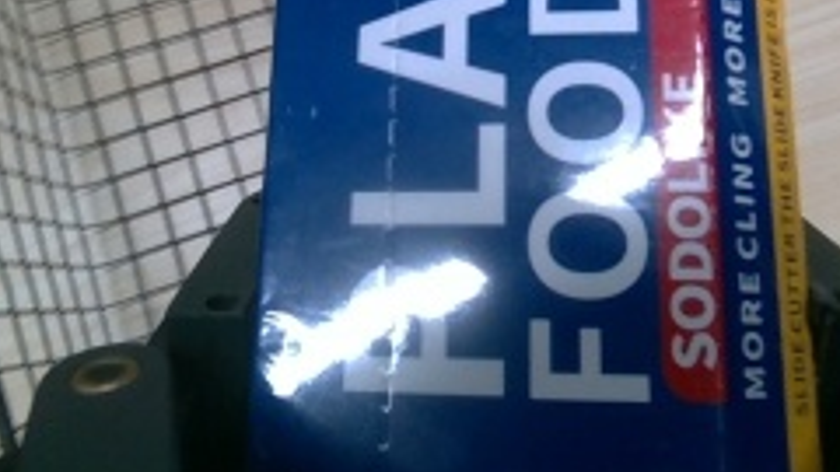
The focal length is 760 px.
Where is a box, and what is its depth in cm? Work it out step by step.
Position in the image: (530, 166)
Endpoints: (264, 185), (792, 185)
Apparent size = 792 − 264 = 528 px
Physical size ≈ 4.9 cm
Distance = focal length × physical size ÷ apparent size = 760 × 4.9 ÷ 528 = 7.1 cm
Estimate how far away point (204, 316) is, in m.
0.075
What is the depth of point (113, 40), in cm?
25.2
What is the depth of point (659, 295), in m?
0.067
